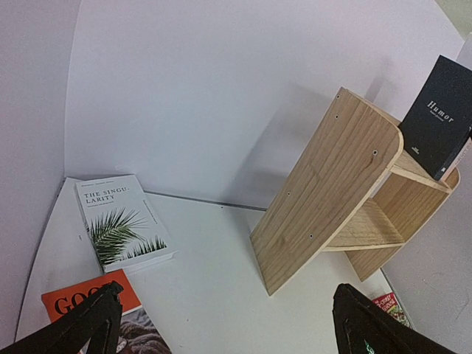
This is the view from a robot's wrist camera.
Is the orange book at pixel (x=140, y=335) positioned to the left or right of the gripper in this frame?
Options: right | left

left

Quick check: fingertips to the orange book at pixel (x=140, y=335), along the approach axis, how far?
Options: 65 mm | 139 mm

139 mm

